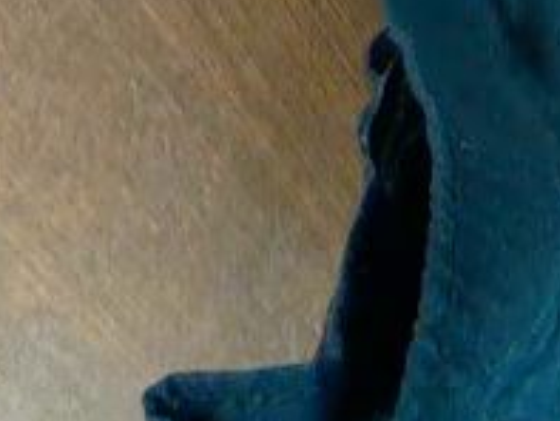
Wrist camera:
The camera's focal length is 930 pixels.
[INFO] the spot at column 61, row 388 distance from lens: 259 mm
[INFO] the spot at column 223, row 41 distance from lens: 256 mm
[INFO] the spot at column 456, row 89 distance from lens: 262 mm
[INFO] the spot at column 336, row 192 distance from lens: 280 mm
